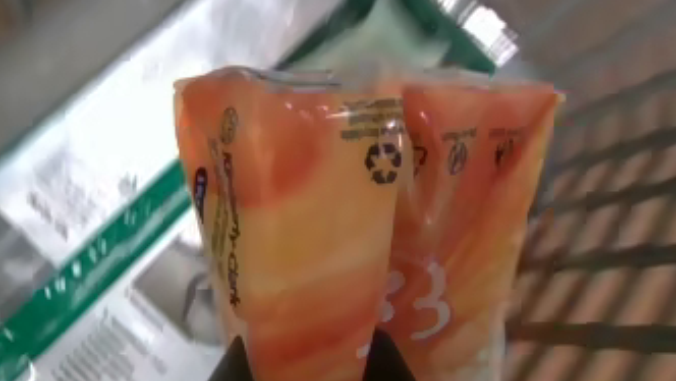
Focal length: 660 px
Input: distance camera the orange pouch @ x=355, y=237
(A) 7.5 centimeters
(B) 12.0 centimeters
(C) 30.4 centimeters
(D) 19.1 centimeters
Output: A
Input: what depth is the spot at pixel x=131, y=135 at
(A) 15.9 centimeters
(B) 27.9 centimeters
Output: B
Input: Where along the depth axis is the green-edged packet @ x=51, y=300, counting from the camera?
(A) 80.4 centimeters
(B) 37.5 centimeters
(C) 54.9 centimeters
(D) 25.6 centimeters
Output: D
